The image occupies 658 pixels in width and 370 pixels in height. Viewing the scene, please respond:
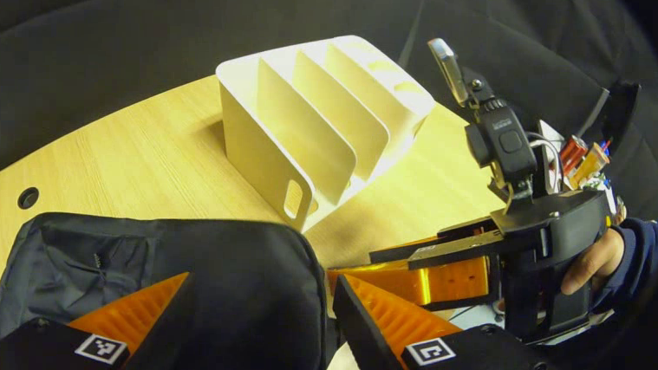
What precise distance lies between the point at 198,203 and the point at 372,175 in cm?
32.8

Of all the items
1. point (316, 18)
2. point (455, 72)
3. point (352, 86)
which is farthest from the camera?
point (316, 18)

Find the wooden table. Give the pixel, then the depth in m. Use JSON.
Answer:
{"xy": [143, 160], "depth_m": 0.445}

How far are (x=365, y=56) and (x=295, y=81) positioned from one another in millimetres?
163

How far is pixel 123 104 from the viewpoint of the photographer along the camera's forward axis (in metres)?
0.491

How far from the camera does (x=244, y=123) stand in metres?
0.364

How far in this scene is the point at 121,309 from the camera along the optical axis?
0.266 feet

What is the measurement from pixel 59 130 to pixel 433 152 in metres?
0.900

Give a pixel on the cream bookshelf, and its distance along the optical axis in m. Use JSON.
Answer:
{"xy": [316, 117], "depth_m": 0.387}

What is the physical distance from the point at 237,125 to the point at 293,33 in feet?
1.652

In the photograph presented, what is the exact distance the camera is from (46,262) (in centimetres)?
21.8

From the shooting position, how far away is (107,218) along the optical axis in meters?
0.306

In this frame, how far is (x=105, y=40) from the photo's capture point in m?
0.322

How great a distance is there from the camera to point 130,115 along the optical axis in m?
0.502

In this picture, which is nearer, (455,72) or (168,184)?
(455,72)

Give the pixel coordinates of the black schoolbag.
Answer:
(200, 302)

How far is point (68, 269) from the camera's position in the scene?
0.231m

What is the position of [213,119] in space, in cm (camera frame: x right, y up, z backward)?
(-24.9, 16.6, -55.5)

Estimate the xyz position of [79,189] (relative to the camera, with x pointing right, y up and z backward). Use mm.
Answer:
(-462, -15, -365)
